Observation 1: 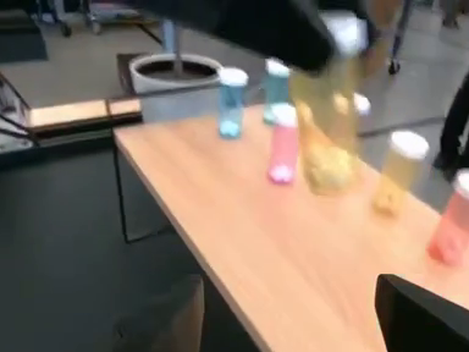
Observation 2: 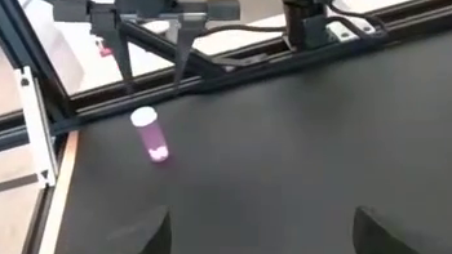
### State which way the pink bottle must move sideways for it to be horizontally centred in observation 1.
Left

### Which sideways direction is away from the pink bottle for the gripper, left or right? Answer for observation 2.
Right

